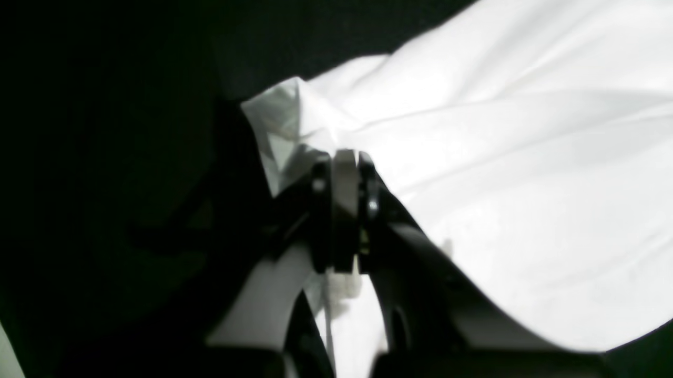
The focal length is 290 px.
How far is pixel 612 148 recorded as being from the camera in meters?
0.145

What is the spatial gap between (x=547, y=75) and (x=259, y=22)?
15.3 centimetres

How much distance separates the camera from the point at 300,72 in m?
0.153

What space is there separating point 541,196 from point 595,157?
0.033 metres

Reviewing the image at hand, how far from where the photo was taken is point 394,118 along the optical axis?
14.7 cm

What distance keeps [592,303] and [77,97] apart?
0.310 m

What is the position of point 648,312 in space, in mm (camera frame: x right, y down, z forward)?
(159, 63, 145)

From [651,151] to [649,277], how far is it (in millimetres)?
65

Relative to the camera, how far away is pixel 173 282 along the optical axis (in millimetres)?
167

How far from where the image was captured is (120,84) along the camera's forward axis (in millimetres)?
162

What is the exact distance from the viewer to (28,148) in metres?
0.166

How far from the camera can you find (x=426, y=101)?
14.8 cm

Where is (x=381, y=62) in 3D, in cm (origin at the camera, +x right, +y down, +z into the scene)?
(2.0, -6.7, 14.8)

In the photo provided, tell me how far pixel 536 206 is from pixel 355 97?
112mm

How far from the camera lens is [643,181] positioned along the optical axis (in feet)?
0.470

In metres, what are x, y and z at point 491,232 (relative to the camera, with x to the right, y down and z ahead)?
(0.080, 0.022, 0.153)

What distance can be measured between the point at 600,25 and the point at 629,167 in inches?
2.87

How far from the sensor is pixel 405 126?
5.79 inches
